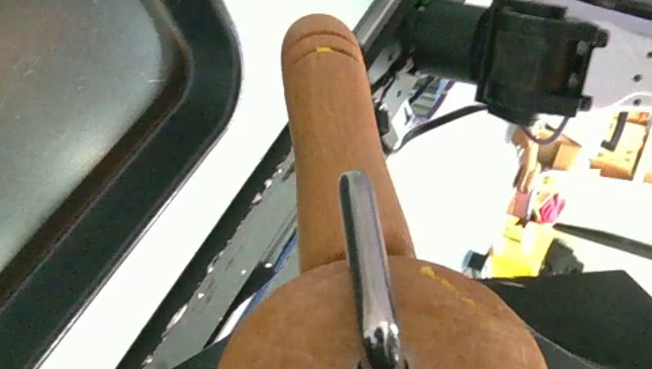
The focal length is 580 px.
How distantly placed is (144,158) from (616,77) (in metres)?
0.323

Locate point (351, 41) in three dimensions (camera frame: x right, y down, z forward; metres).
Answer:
(0.009, -0.049, 0.202)

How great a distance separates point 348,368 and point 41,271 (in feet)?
0.780

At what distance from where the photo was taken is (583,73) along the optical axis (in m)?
0.401

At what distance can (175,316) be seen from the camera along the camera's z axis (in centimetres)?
11.7

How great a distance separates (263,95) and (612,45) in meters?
0.245

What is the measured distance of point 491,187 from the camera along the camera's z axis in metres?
0.875

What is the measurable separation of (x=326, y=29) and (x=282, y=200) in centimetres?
22.0

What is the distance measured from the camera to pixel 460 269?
85.3cm

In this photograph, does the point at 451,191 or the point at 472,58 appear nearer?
the point at 472,58

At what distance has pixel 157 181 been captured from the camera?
0.292 m

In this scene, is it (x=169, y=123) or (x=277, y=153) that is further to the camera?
(x=277, y=153)

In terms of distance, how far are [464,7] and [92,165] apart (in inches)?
12.21

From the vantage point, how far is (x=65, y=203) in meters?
0.273

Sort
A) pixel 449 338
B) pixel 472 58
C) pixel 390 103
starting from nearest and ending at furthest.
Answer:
pixel 449 338 → pixel 472 58 → pixel 390 103

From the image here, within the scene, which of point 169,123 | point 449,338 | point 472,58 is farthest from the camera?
point 472,58

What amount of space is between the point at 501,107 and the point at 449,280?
380mm

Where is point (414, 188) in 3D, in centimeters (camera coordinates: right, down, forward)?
(9.5, 0.5, 61.1)

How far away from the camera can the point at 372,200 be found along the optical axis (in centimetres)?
8.5

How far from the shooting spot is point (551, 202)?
12.405 ft

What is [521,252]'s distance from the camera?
401.8 centimetres

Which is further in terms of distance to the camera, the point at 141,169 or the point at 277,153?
the point at 277,153

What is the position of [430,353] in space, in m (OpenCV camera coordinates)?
(0.013, 0.021, 0.069)
